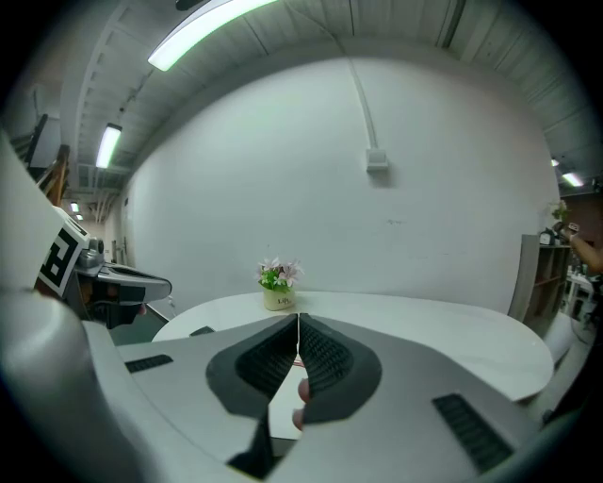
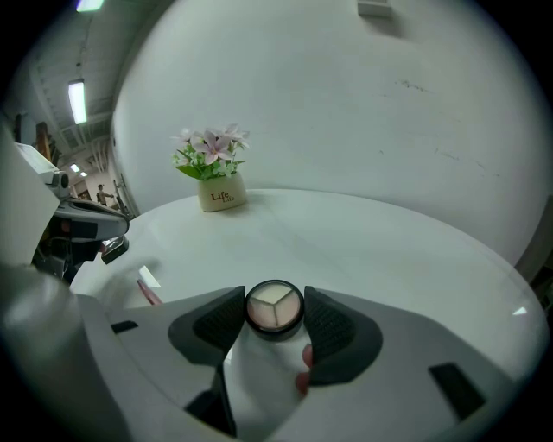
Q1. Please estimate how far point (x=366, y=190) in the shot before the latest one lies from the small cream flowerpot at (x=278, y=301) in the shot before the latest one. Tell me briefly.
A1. About 56.0 cm.

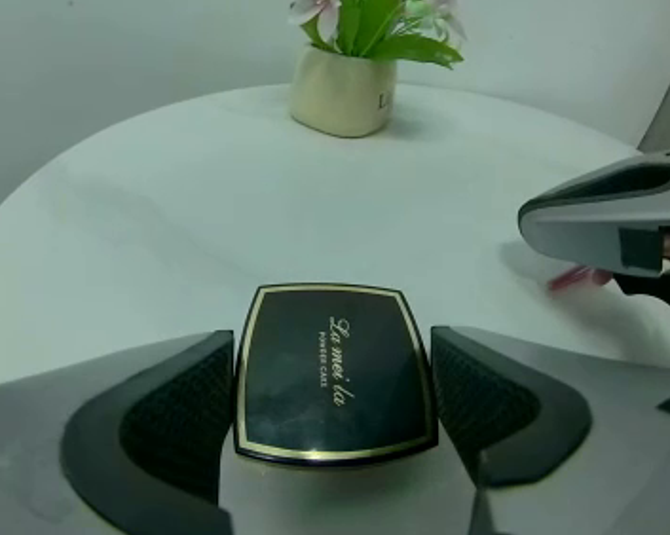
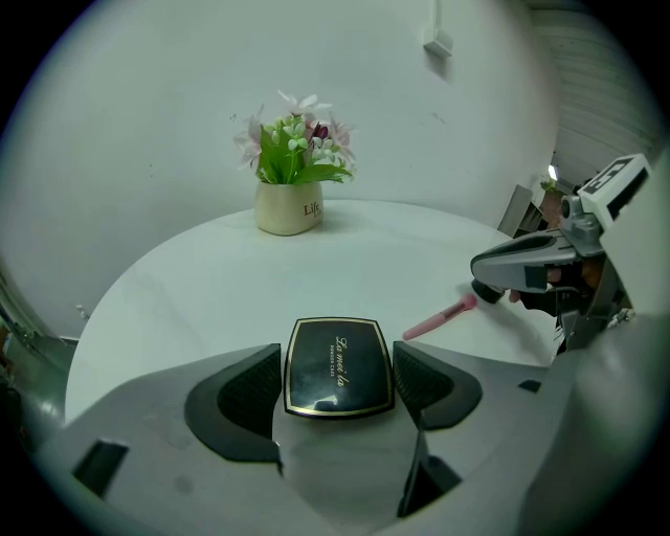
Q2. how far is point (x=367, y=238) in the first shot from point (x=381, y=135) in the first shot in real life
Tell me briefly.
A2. It's about 47.5 cm.

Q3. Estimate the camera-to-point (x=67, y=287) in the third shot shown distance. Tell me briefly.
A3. About 12.3 cm from the camera.

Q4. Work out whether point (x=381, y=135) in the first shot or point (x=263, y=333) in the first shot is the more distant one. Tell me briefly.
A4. Point (x=381, y=135) in the first shot sits farther back.

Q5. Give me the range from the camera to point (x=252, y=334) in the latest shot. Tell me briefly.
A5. That's 11.4 cm.

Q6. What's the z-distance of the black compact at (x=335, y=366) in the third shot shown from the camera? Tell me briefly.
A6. The depth is 10.4 cm.

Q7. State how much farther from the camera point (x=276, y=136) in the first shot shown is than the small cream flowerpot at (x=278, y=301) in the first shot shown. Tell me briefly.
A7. Point (x=276, y=136) in the first shot shown sits 15.7 cm further back.

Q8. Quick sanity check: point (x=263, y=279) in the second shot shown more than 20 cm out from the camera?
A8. no

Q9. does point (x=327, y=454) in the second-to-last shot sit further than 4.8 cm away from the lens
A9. yes

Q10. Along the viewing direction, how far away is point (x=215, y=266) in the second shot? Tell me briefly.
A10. Depth: 15.6 cm.

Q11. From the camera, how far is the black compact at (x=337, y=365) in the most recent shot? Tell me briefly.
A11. It's about 9.4 cm away.

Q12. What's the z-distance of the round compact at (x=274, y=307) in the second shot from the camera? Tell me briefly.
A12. It's roughly 9.1 cm from the lens.

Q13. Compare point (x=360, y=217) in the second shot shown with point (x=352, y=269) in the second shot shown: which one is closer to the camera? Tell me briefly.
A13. Pretty sure it's point (x=352, y=269) in the second shot shown.

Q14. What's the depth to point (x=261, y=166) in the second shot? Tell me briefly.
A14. It's about 40.8 cm away.

